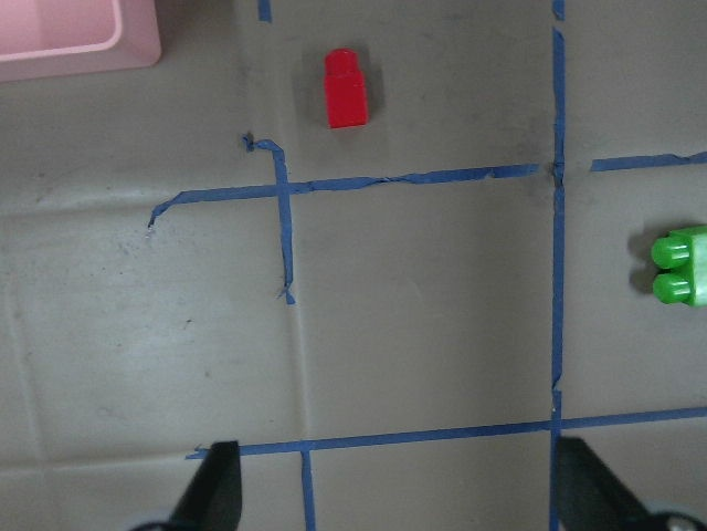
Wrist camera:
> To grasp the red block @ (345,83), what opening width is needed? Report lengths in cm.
Around 3.1 cm across.
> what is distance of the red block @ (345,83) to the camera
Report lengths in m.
Its depth is about 0.396 m.
